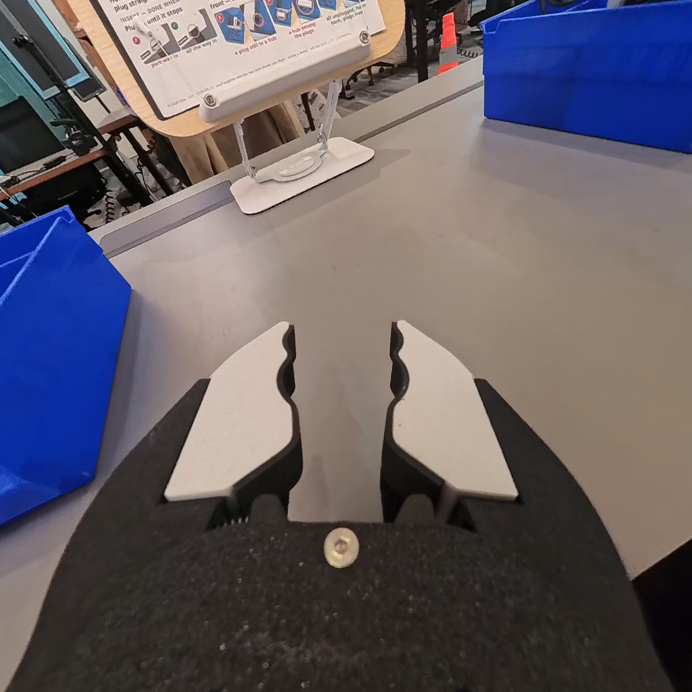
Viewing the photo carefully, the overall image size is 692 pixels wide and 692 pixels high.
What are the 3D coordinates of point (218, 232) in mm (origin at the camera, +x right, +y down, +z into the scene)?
(-186, -166, 423)

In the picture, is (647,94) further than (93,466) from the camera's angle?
Yes

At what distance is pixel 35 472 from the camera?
170 mm

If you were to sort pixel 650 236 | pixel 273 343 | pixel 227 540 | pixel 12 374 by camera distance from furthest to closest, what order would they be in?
pixel 650 236 > pixel 12 374 > pixel 273 343 > pixel 227 540

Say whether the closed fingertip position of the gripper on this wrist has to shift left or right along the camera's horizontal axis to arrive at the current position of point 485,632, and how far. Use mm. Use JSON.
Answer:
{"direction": "right", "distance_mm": 21}

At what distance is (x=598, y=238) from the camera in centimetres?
23.3

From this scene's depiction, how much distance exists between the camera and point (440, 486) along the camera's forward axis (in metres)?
0.06

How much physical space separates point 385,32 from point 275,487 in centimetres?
50.3

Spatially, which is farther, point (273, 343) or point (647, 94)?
point (647, 94)

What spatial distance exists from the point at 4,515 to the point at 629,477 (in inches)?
13.63

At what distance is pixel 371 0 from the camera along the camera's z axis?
0.34 metres

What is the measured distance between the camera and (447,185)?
0.34m

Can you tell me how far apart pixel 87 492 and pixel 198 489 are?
0.724ft

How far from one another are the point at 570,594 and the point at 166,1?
50.7 centimetres

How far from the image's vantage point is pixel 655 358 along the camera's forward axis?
0.546ft

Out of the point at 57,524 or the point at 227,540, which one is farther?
the point at 57,524

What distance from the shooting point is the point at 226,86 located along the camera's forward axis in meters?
0.32

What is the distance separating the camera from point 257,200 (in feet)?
1.47

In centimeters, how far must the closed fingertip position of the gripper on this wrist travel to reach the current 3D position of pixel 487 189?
28.5

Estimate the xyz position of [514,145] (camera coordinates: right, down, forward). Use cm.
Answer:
(21.0, -25.1, 36.3)

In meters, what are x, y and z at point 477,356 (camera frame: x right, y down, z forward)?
(0.088, 0.007, 0.195)

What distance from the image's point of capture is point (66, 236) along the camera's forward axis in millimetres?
287

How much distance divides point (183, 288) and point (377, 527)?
0.37m

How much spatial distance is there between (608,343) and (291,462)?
207 millimetres

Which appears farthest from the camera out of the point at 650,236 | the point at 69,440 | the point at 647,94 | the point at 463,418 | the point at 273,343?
the point at 647,94

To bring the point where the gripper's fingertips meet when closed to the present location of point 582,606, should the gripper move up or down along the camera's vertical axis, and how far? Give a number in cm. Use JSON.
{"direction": "down", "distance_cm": 5.1}

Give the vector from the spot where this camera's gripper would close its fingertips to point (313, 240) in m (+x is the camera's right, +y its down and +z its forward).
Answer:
(-0.038, -0.114, 0.199)
